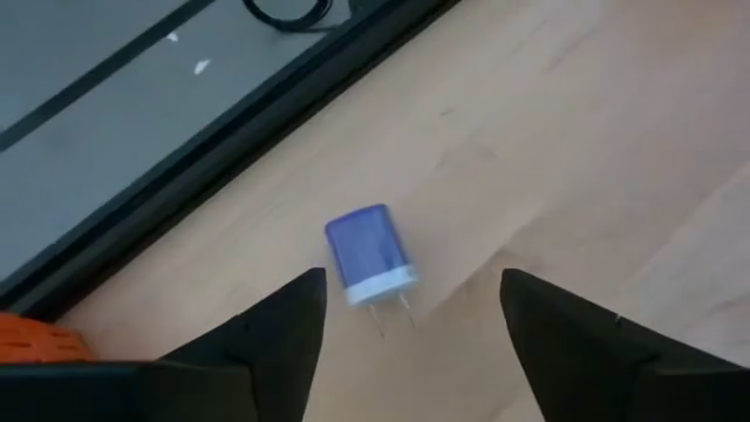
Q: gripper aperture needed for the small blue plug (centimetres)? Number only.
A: 2.6
